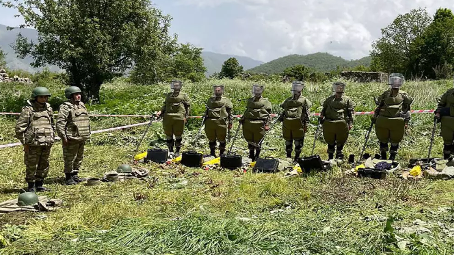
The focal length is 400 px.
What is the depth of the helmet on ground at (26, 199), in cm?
566.8
